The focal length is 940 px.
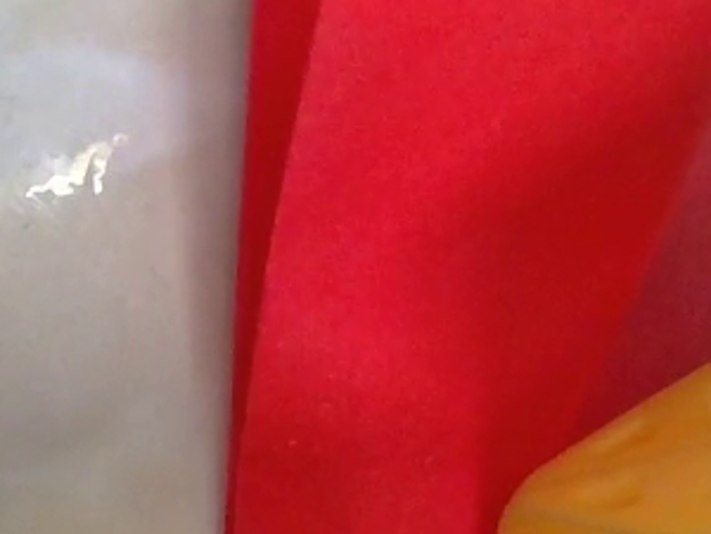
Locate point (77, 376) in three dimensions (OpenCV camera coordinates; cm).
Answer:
(-2.3, 0.9, 7.6)

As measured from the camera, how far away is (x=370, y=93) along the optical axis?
0.088 m

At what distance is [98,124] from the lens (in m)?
0.077

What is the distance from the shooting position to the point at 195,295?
0.267 ft

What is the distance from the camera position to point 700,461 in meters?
0.078

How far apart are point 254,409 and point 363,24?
0.119ft

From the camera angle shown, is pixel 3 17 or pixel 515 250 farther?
pixel 515 250

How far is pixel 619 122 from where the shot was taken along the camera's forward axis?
0.352ft

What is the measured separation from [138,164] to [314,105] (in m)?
0.017

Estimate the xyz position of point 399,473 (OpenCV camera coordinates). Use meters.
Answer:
(0.004, 0.020, 0.091)

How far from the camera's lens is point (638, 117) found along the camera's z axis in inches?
4.29

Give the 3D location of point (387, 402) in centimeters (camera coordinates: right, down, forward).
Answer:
(0.3, 1.3, 9.0)

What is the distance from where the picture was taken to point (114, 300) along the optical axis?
3.05 inches

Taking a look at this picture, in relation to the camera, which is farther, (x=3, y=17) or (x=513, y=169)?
(x=513, y=169)

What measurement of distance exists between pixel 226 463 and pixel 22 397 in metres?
0.019

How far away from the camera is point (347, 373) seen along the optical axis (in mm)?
87

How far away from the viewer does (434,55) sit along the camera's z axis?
0.092 metres

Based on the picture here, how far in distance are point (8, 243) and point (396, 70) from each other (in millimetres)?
39

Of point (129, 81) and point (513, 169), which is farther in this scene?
point (513, 169)

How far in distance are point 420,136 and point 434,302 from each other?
16mm

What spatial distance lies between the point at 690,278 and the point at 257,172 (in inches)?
2.40
